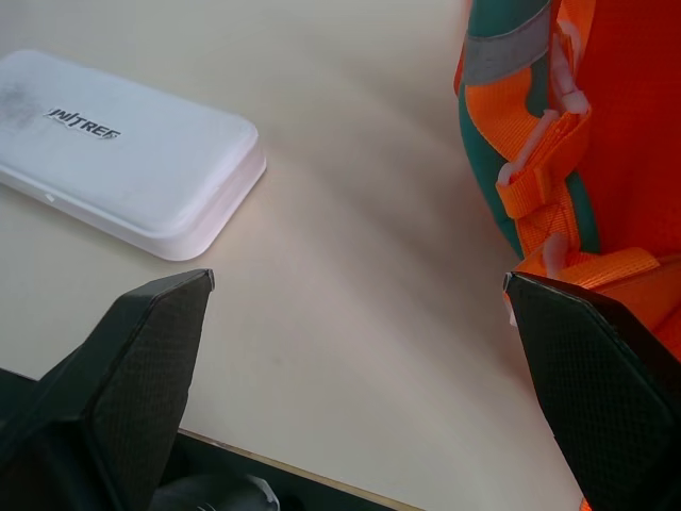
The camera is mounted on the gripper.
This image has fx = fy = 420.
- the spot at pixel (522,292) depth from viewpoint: 3.8 inches
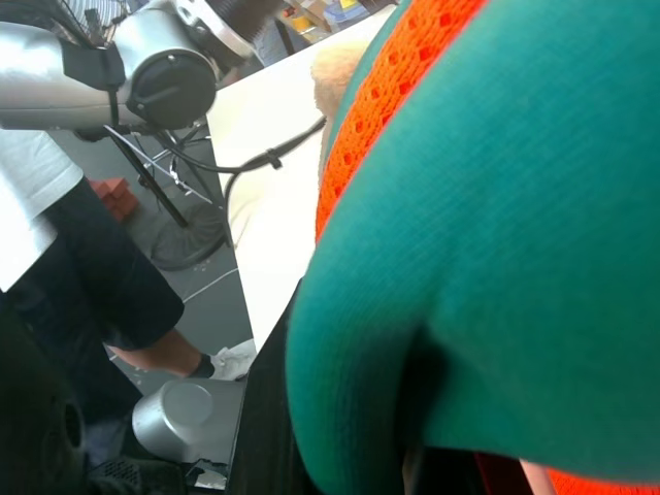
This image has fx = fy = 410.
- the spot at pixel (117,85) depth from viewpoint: 11.0 inches
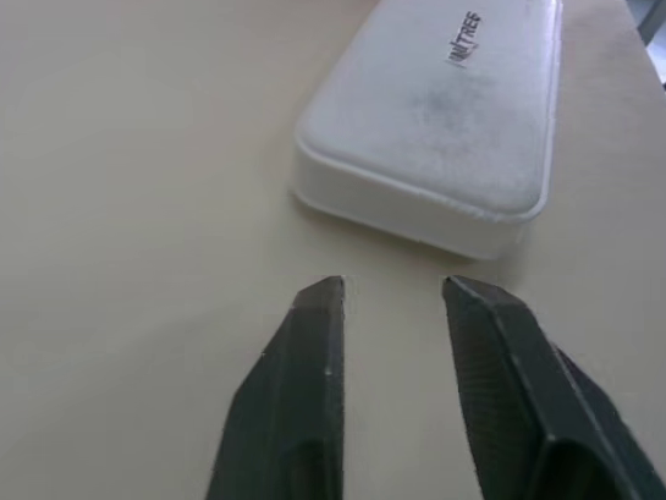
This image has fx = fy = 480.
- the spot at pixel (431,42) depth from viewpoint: 7.6 inches
